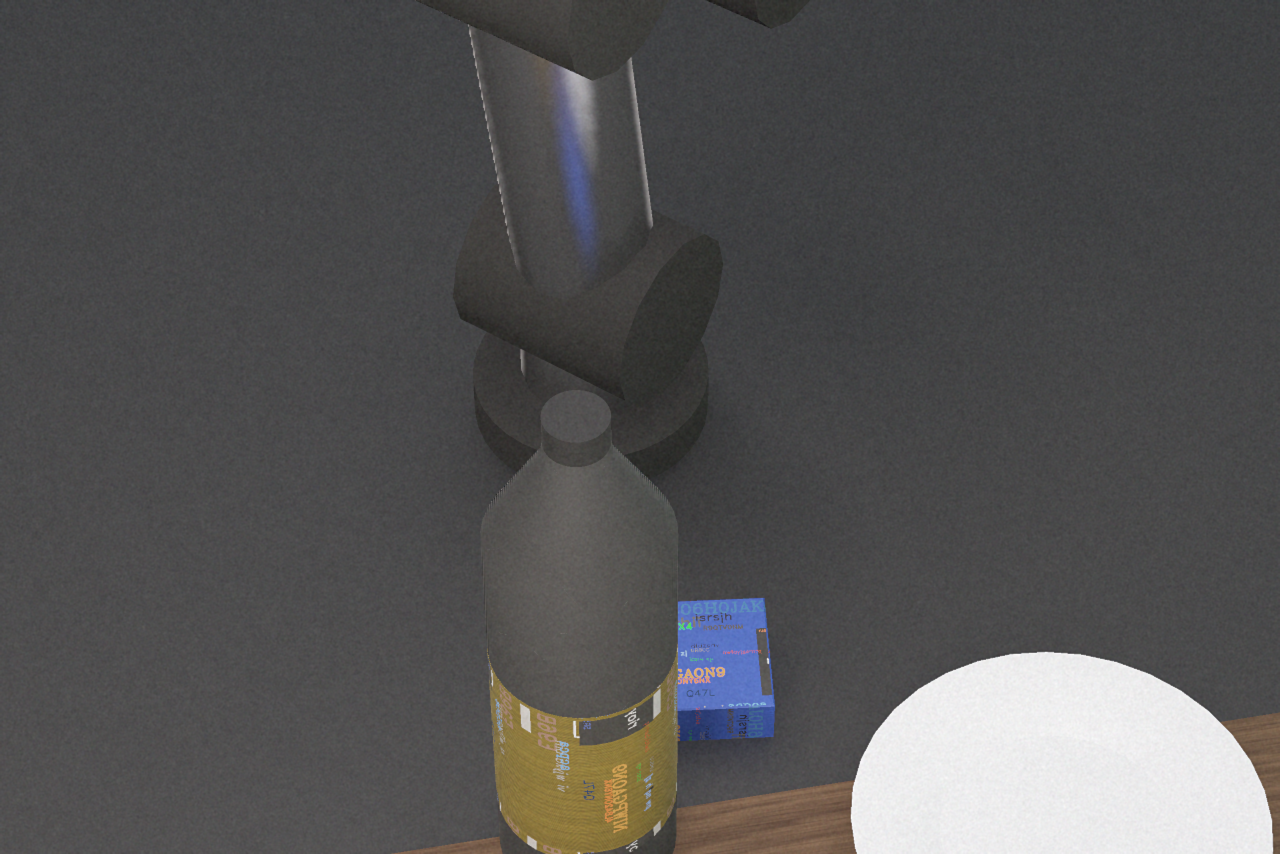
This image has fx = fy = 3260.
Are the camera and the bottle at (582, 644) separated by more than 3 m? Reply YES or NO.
NO
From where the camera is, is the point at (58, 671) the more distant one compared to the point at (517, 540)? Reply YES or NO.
YES
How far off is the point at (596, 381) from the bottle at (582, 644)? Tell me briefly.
approx 0.30 m
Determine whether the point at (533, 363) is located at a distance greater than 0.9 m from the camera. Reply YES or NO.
YES
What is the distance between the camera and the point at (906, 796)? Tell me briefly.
Roughly 1.62 m.
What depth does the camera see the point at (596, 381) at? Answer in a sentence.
It's roughly 1.70 m from the lens.
